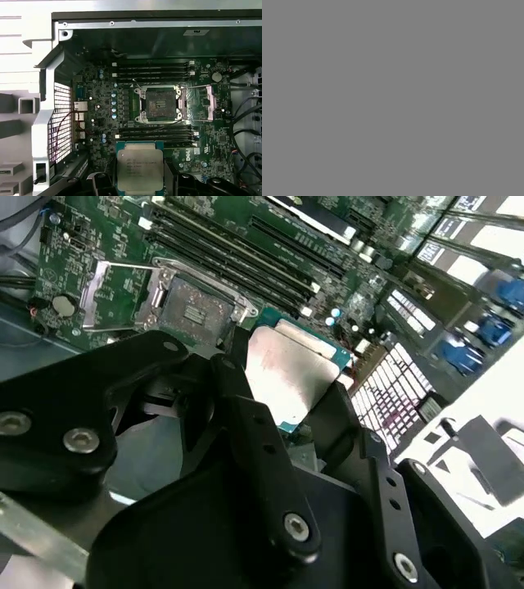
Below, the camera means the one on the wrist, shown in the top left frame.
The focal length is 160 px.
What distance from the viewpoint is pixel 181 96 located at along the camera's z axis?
31.6 centimetres

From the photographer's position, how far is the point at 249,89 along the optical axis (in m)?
0.34

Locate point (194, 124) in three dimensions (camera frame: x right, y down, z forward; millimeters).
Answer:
(127, 48, 321)

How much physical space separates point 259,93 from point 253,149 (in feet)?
0.38

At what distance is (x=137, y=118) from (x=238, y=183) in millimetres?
237

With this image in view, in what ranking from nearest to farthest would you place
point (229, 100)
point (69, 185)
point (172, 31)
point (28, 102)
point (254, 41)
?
point (69, 185) → point (172, 31) → point (254, 41) → point (28, 102) → point (229, 100)

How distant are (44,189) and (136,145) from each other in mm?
104

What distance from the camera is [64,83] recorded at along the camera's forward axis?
0.25 meters

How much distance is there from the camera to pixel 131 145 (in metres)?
0.15

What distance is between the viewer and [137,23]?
17.3 cm

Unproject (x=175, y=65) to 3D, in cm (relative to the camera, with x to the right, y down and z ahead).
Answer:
(8.8, -6.8, 32.2)

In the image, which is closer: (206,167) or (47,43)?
(47,43)

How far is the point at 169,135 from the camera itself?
1.036 feet

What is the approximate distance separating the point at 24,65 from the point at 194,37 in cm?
33.1

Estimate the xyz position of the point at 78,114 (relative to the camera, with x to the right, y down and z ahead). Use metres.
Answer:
(-0.093, 0.026, 0.288)

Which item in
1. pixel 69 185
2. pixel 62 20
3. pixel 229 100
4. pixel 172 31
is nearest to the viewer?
pixel 69 185

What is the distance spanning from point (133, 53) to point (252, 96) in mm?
266

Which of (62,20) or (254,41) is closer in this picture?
(62,20)

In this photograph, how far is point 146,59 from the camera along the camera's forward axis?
1.061 ft

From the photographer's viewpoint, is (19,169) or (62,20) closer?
(62,20)

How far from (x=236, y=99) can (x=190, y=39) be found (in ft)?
0.63

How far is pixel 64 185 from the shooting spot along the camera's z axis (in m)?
0.10

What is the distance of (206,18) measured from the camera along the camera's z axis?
0.17m
